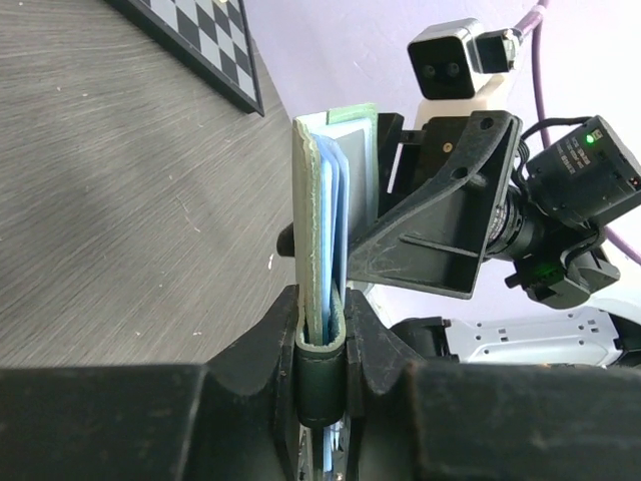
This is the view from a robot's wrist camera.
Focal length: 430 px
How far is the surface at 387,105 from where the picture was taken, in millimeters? 707 mm
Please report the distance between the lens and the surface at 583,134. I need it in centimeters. 26.7 cm
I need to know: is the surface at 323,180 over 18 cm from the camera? no
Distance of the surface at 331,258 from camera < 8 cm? no
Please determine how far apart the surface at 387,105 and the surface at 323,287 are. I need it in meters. 0.650 m
